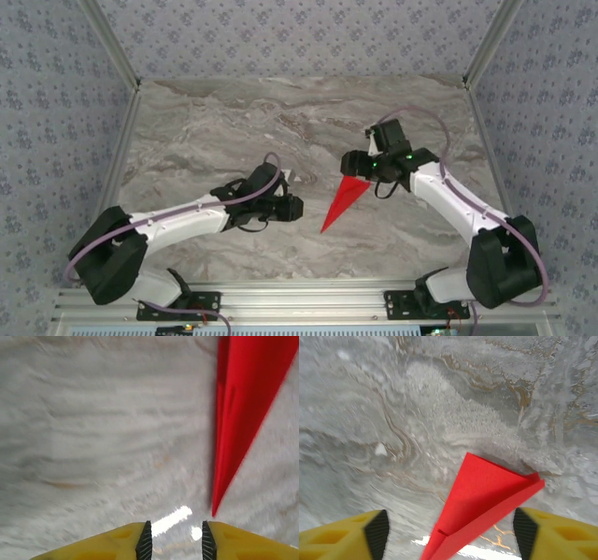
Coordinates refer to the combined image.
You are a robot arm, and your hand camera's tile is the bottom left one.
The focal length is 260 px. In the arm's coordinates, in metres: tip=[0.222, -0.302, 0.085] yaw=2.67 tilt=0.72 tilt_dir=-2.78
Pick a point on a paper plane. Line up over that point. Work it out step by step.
Paper plane: pixel (253, 376)
Where the gripper would land: (114, 503)
Gap right in the picture ~ 0.105 m
Gap up in the picture ~ 0.088 m
Picture right, in the arm's axes = (cos(yaw), sin(yaw)) = (cos(2.67), sin(2.67)) = (-0.891, 0.454)
Picture up, in the arm's axes = (-sin(yaw), cos(yaw)) = (-0.454, -0.891)
Move = gap right * picture right + gap up * picture up = 0.105 * (-0.891, 0.454) + 0.088 * (-0.454, -0.891) = (-0.134, -0.031) m
Target = tip + move = (0.222, -0.302) + (-0.134, -0.031) = (0.088, -0.333) m
Distance to move = sqrt((-0.134)**2 + (-0.031)**2) = 0.138 m
Already lined up (within 0.02 m)? 0.138 >= 0.02, so no
